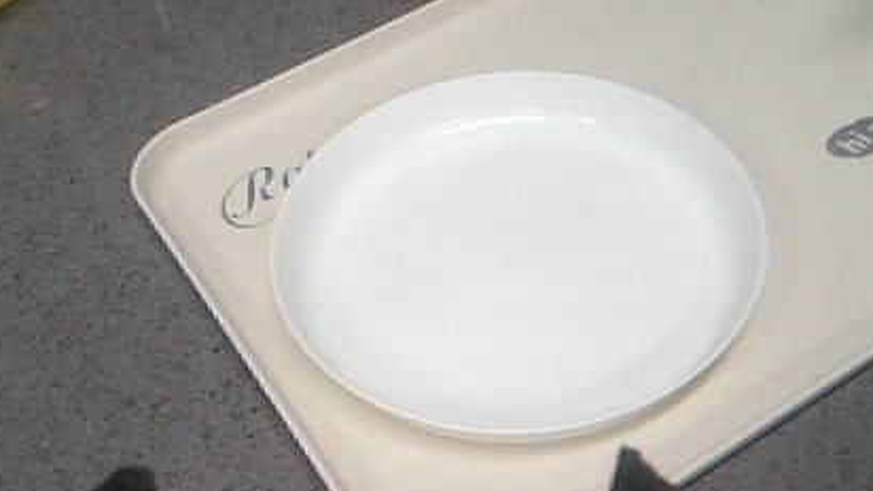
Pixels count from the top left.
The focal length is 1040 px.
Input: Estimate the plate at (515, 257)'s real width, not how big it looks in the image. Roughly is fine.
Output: Roughly 18 centimeters.
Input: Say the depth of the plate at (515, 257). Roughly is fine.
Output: Roughly 40 centimeters.
